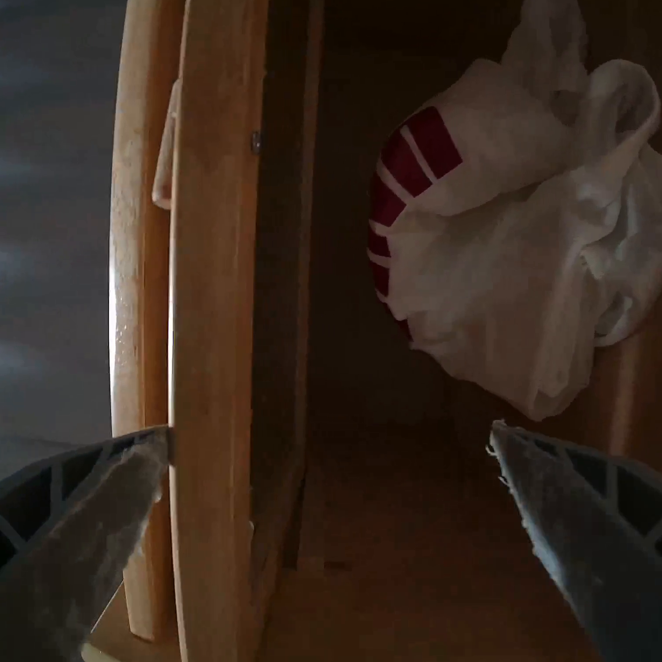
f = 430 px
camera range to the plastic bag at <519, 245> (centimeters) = 19.5
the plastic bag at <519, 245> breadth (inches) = 6.5
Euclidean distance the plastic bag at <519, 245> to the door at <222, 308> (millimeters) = 143
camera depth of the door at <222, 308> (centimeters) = 11.3
